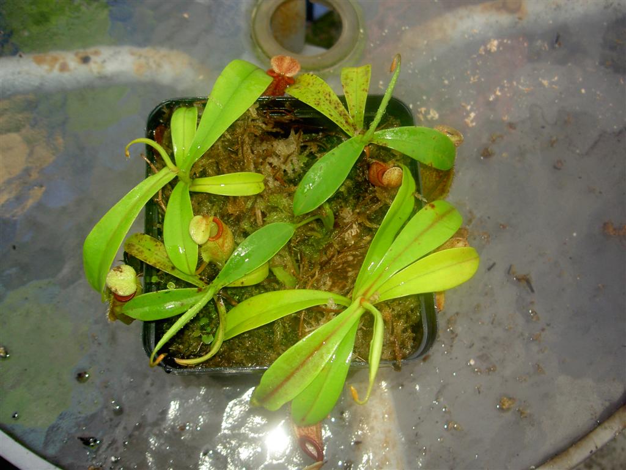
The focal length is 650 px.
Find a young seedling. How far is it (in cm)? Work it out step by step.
Position in the image: (372, 286)
Endpoints: (252, 402), (455, 209)
Apparent span = √((455 - 252)² + (402 - 209)²) = 280 px
True span ≈ 9.0 cm
Distance from the camera = focal length × true span / apparent span = 650 × 9.0 / 280 = 20.9 cm
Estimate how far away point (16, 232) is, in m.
0.276
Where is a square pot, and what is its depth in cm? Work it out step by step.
Position in the image: (283, 126)
Endpoints: (258, 369), (298, 101)
Apparent span = √((298 - 258)² + (369 - 101)²) = 271 px
True span ≈ 9.8 cm
Distance from the camera = focal length × true span / apparent span = 650 × 9.8 / 271 = 23.5 cm
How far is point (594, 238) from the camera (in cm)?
28.9
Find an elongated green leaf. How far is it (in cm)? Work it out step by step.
Position in the image: (388, 227)
Endpoints: (354, 297), (412, 176)
Apparent span = √((412 - 354)² + (297 - 176)²) = 134 px
True span ≈ 4.4 cm
Distance from the camera = focal length × true span / apparent span = 650 × 4.4 / 134 = 21.3 cm
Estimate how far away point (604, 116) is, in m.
0.299
